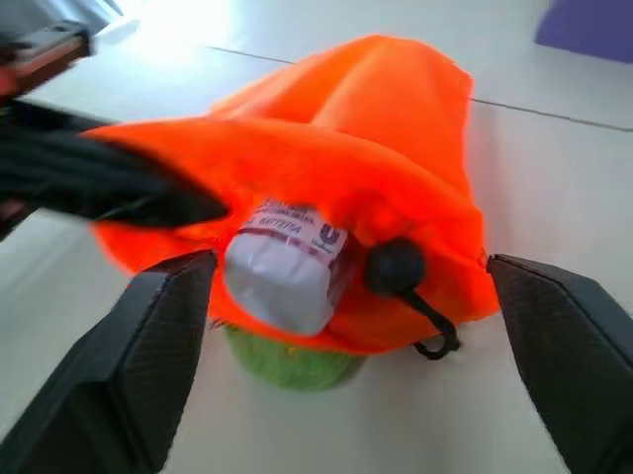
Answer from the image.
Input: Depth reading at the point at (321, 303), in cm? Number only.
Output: 10.5
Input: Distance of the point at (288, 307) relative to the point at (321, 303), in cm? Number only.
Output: 0.9
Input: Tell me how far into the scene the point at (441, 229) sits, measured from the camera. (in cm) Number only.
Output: 10.7
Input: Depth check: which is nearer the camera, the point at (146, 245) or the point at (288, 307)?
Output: point at (288, 307)
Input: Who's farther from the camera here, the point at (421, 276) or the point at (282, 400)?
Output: point at (282, 400)
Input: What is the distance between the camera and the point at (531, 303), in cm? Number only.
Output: 8.2
